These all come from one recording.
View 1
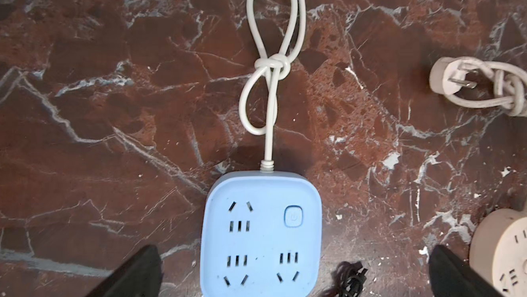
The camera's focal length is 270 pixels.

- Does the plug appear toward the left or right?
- right
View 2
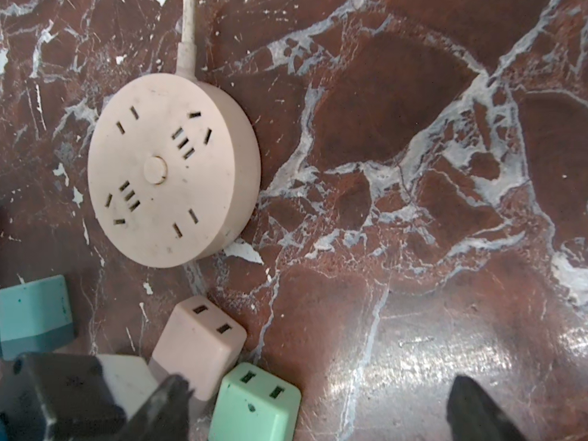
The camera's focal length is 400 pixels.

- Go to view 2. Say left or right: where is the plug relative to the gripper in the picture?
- left
